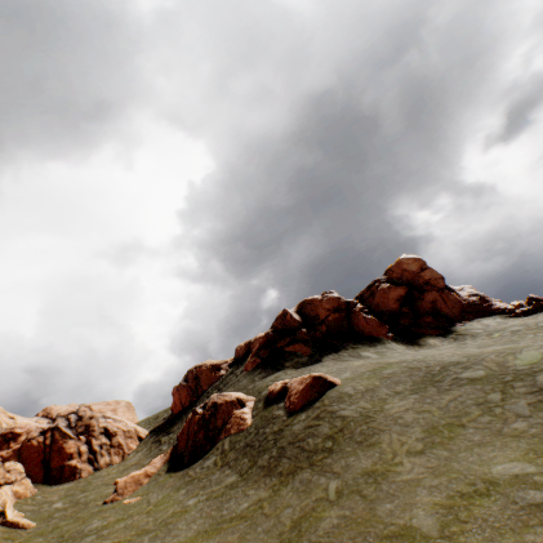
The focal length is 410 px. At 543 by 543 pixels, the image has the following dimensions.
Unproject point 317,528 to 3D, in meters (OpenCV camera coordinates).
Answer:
(1.28, 7.40, 11.71)

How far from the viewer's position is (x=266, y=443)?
1952 centimetres

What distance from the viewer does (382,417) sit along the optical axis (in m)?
17.3

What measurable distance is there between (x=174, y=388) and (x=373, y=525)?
3398 cm

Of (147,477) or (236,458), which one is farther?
(147,477)

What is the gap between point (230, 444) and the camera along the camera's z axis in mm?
22030

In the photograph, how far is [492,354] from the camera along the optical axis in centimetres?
2054

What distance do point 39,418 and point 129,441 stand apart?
39531 millimetres

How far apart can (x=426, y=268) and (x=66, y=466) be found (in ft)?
115

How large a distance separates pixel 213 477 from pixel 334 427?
661 cm

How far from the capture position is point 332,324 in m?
32.0

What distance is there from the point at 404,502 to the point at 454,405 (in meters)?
6.40

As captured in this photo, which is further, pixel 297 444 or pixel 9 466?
pixel 9 466

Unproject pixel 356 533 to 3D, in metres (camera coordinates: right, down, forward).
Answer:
(2.21, 6.99, 10.92)

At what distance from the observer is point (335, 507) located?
1254 centimetres

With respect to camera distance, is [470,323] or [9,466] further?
[470,323]

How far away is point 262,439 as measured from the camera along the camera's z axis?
20.2m

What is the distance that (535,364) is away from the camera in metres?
18.1

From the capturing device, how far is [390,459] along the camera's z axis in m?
14.3

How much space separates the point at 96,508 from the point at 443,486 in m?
18.5

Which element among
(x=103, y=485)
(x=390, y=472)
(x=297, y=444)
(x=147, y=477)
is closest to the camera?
(x=390, y=472)

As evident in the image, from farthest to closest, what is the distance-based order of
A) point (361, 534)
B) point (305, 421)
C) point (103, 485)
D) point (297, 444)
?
point (103, 485) > point (305, 421) > point (297, 444) > point (361, 534)

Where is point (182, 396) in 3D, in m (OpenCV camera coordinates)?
(-8.68, 12.22, 38.64)
